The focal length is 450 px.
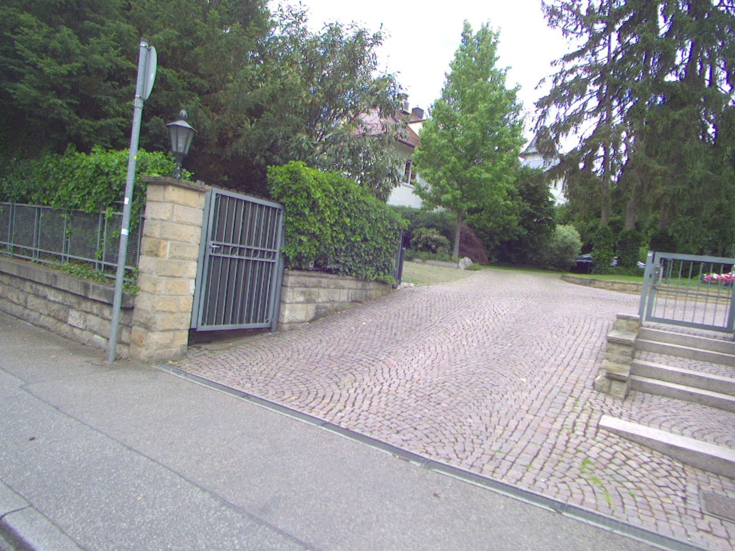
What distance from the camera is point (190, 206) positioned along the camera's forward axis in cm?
546

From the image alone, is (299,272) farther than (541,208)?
No

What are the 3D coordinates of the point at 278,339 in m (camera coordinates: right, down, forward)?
(-1.31, 0.90, 6.68)

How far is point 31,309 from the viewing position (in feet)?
22.5

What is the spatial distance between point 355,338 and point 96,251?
3778 mm

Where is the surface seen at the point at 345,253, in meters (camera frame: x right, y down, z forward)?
(-0.39, -0.37, 8.07)

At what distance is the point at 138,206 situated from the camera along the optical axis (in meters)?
5.61

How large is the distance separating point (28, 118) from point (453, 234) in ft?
56.8

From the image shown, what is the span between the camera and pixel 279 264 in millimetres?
6911

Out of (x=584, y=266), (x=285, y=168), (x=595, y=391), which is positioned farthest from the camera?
(x=584, y=266)

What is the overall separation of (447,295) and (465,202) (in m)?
10.5

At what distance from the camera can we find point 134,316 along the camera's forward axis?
537cm

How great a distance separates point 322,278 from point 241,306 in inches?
64.2

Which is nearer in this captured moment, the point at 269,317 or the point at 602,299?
the point at 269,317

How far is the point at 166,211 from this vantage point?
5.19m

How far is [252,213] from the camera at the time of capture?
21.1ft

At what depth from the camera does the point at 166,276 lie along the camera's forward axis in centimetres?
525

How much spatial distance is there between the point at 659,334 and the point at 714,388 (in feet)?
5.49

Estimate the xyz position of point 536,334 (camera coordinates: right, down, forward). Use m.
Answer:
(2.64, 0.88, 7.02)

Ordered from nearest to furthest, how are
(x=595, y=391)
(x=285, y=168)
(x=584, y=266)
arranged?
(x=595, y=391), (x=285, y=168), (x=584, y=266)

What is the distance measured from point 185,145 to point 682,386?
6627 millimetres

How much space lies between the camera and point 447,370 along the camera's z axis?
5.55 m

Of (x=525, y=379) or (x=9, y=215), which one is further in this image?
(x=9, y=215)
